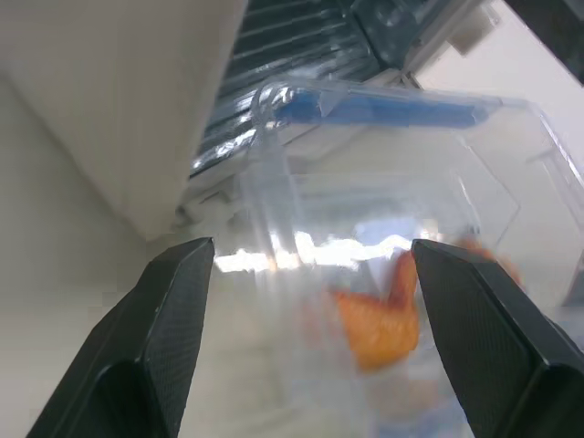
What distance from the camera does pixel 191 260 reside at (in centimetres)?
8.2

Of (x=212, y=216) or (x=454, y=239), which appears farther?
(x=454, y=239)

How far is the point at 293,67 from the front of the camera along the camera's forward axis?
23.4 centimetres

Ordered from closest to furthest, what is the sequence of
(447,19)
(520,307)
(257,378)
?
(520,307), (257,378), (447,19)

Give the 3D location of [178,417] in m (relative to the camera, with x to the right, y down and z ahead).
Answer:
(-0.022, 0.039, 0.070)

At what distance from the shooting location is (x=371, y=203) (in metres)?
0.254

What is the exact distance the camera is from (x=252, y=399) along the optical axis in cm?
18.0

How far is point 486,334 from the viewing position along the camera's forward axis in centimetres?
6.6

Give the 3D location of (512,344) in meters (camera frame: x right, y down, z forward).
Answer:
(0.037, 0.021, 0.060)

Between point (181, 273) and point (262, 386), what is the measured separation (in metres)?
0.131

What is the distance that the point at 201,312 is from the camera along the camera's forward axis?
89mm

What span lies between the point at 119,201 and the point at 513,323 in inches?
6.77

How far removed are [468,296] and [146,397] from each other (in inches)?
2.48

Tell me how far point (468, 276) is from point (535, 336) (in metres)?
0.017

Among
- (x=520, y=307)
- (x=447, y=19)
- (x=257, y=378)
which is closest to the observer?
(x=520, y=307)

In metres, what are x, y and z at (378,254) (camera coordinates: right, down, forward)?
(0.057, 0.022, 0.240)

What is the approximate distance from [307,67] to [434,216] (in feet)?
0.469

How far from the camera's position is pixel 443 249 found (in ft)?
0.293

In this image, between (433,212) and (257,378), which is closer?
(257,378)

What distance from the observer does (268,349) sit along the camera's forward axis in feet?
0.621

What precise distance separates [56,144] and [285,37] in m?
0.155

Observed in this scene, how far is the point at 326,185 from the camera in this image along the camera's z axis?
9.49 inches

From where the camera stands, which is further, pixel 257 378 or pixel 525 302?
pixel 257 378
